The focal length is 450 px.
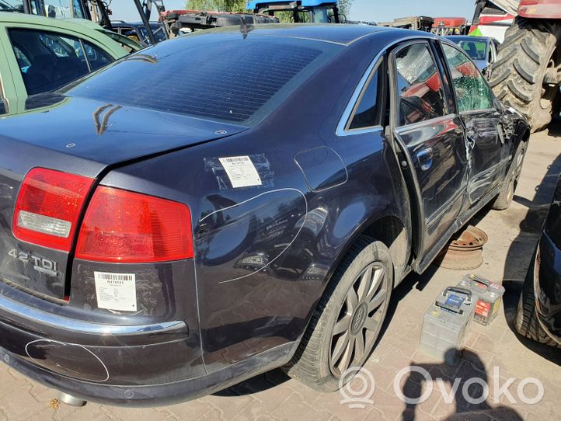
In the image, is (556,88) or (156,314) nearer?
(156,314)

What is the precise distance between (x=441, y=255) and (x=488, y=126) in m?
1.07

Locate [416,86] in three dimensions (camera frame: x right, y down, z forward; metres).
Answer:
(0.81, -0.73, 2.64)

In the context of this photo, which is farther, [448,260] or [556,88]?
[556,88]

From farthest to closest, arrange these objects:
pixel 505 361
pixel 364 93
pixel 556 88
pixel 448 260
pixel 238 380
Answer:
pixel 556 88
pixel 448 260
pixel 505 361
pixel 364 93
pixel 238 380

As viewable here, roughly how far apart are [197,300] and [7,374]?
61.6 inches

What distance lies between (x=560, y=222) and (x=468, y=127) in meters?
1.02

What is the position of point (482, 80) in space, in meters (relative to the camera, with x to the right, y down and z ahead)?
(1.66, -1.07, 3.67)

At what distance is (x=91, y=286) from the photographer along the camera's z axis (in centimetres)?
139

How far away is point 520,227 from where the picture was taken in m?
4.39

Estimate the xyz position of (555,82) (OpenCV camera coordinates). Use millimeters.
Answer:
(4371, -2028, 7070)

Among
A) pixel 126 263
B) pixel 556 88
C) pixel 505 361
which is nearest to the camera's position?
pixel 126 263

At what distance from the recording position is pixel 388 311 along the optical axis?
2979 millimetres

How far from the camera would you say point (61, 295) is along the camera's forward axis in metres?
1.44

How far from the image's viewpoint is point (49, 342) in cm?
146

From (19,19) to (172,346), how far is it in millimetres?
3460

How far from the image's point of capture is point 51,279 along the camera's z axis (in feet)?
4.73

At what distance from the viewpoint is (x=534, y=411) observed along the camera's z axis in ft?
7.14

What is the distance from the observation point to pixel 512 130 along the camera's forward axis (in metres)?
3.89

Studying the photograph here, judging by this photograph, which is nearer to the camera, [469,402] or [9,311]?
[9,311]

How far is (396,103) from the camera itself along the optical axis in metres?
2.35

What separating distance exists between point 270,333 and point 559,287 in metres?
1.43

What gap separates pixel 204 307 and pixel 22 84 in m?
2.99
